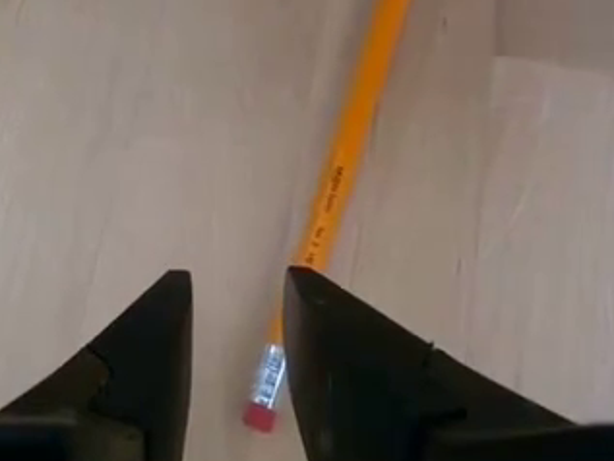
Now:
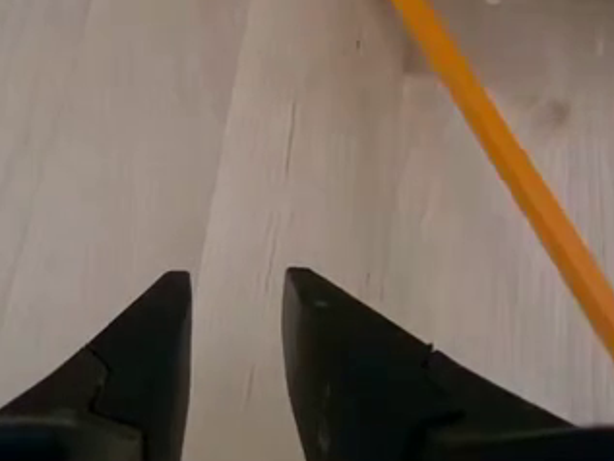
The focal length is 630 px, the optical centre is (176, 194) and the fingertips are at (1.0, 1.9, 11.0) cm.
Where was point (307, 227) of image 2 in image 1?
[392, 221]
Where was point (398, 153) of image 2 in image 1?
[488, 139]
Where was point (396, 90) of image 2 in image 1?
[485, 71]
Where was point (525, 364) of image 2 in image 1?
out of view
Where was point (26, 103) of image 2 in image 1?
[104, 92]
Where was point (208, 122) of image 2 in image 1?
[290, 110]
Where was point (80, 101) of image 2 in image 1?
[159, 90]
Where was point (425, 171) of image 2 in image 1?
[517, 158]
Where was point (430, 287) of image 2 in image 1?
[525, 287]
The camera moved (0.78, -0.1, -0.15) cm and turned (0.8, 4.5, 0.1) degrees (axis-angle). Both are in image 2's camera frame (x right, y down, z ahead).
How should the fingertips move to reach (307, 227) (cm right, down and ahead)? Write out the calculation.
Same point in image 1: (392, 221)
Lens distortion: small
Corrected for the turn = (392, 221) rotated by (-0.8, -4.5, -0.1) degrees = (338, 229)
Shift in x = 338 - 307 = 31 px
Pixels from centre = 338 - 176 = 162 px
Depth = (focal length * move right - pixels from centre * move ahead) / shift = (630 * 0.78 - 162 * (-0.15)) / 31 = (491.4 - (-24.3)) / 31 = 515.7 / 31 = 16.6 cm
Right of the camera = (x - centre x) * depth / focal length = (307 - 176) * 16.6 / 630 = 3.5 cm
Down from the camera = (y - centre y) * depth / focal length = (227 - 194) * 16.6 / 630 = 0.9 cm
Offset = (right, down, depth) - fingertips = (3.5, 0.9, 16.6) - (1.0, 1.9, 11.0) = (2.5, -1.0, 5.6) cm
Is that point where the fingertips would close? no
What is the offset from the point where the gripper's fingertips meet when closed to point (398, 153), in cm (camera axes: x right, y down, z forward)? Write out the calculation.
Same point in image 1: (488, 139)
Lens distortion: small
Corrected for the turn = (488, 139) rotated by (-0.8, -4.5, -0.1) degrees = (428, 149)
Shift in x = 428 - 398 = 30 px
Pixels from centre = 428 - 176 = 252 px
Depth = (focal length * move right - pixels from centre * move ahead) / shift = (630 * 0.78 - 252 * (-0.15)) / 30 = (491.4 - (-37.8)) / 30 = 529.2 / 30 = 17.6 cm
Right of the camera = (x - centre x) * depth / focal length = (398 - 176) * 17.6 / 630 = 6.2 cm
Down from the camera = (y - centre y) * depth / focal length = (153 - 194) * 17.6 / 630 = -1.1 cm
Offset = (right, down, depth) - fingertips = (6.2, -1.1, 17.6) - (1.0, 1.9, 11.0) = (5.2, -3.0, 6.6) cm
Is that point where the fingertips would close? no
